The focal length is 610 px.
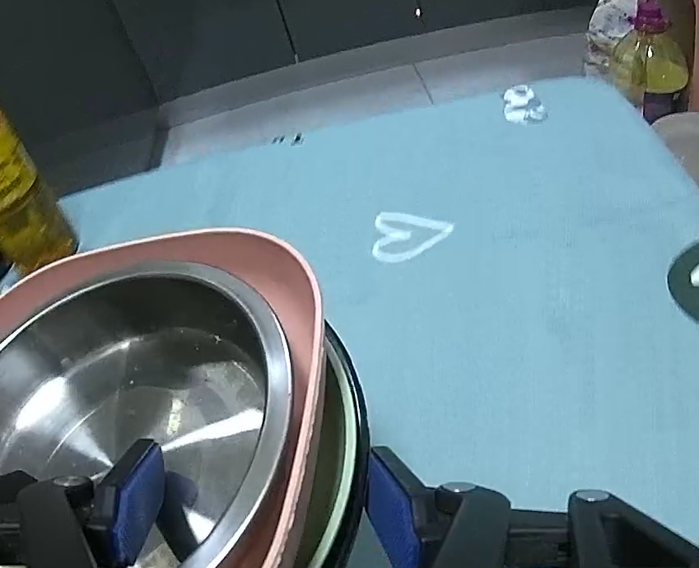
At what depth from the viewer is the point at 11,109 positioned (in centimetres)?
83.2

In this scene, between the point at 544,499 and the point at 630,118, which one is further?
the point at 630,118

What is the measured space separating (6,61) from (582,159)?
0.88 meters

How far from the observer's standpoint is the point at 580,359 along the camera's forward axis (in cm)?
28.4

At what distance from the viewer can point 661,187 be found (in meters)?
0.35

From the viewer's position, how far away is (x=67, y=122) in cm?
102.5

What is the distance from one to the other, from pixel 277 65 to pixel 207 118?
0.843 feet

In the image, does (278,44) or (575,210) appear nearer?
(575,210)

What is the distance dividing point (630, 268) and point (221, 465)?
257 mm

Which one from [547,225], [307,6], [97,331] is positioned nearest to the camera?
[97,331]

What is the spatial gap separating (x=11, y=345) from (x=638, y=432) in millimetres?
256

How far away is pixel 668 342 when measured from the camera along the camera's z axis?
0.28m

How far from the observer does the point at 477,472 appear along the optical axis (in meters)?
0.26

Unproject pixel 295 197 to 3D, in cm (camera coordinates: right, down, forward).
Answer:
(-3.6, -5.9, 41.9)

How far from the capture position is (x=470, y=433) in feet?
0.89

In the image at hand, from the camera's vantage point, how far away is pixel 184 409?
0.17 metres

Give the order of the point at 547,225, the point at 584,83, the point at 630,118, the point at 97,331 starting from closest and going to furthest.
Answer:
1. the point at 97,331
2. the point at 547,225
3. the point at 630,118
4. the point at 584,83

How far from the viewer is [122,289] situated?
17.8 cm

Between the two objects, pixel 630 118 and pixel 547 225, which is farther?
pixel 630 118

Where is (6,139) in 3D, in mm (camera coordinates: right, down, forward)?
(-231, -102, 364)

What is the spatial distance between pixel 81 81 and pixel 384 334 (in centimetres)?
106.4

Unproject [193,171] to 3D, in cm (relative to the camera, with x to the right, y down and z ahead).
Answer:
(-12.3, -9.1, 47.5)

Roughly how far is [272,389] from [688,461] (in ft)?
0.67
